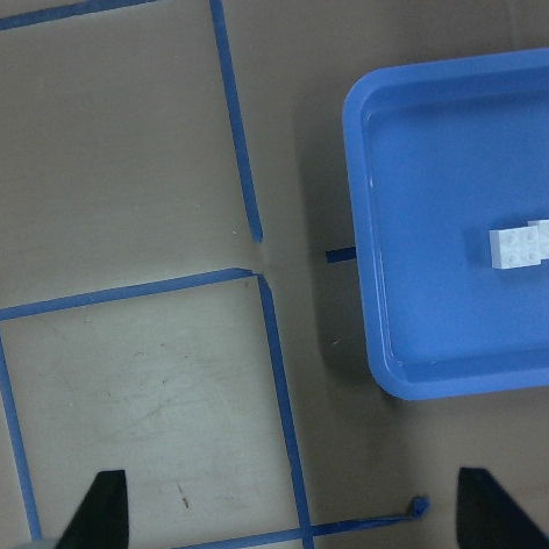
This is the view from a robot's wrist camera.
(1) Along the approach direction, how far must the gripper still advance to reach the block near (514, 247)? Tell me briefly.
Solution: The block near (514, 247): 287 mm.
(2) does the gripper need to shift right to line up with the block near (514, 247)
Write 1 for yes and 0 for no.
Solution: 1
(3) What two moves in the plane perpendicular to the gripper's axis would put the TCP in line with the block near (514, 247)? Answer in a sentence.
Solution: It's 202 mm right and 55 mm up.
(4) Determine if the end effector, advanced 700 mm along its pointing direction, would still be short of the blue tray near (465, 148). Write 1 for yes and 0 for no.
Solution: 0
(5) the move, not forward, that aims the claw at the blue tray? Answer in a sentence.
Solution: Move 167 mm right and 138 mm up.
